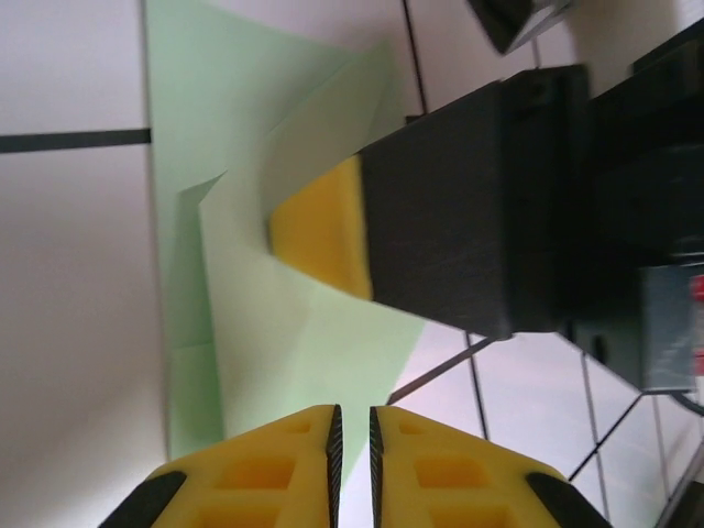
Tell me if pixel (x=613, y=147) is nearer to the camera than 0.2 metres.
yes
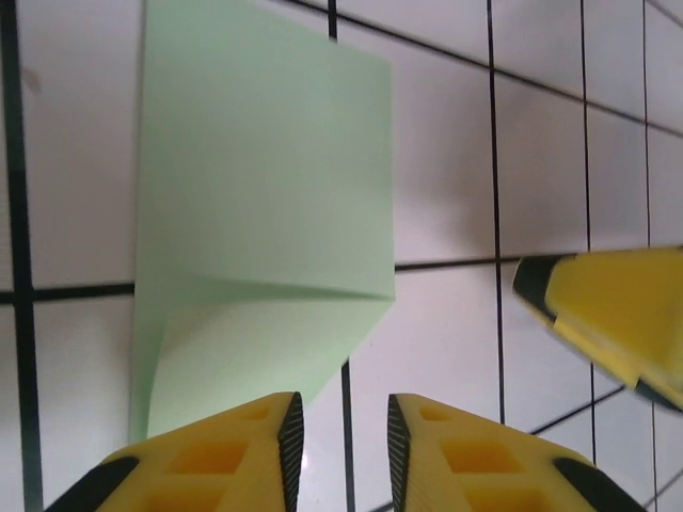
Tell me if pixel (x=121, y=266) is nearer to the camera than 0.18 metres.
yes
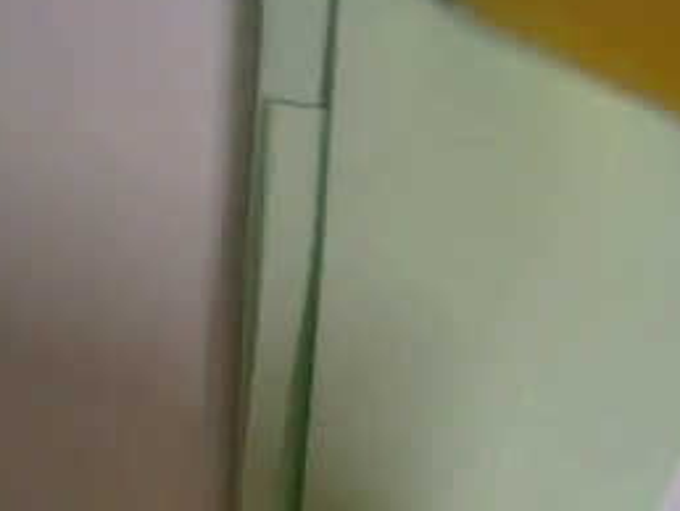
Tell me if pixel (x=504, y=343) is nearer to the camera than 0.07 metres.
no
